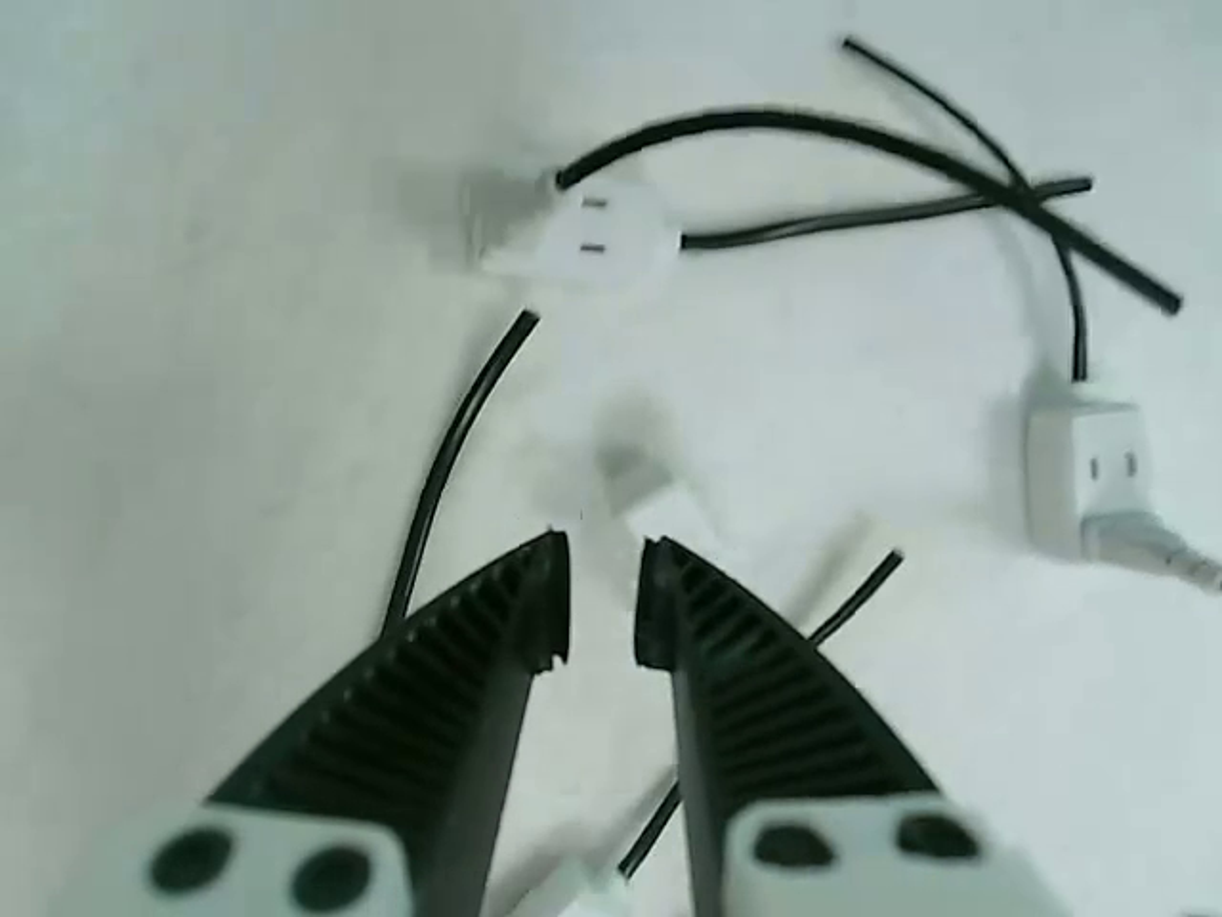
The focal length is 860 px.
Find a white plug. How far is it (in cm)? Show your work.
Pixel: (1089, 453)
Edge pixels: (1117, 565), (1135, 405)
Size in the image = √((1135 - 1117)² + (565 - 405)²) = 161 px
True size ≈ 5.0 cm
Depth = focal length × true size / size in the image = 860 × 5.0 / 161 = 26.7 cm
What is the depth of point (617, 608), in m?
0.255
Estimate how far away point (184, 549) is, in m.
0.235
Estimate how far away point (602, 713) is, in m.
0.257
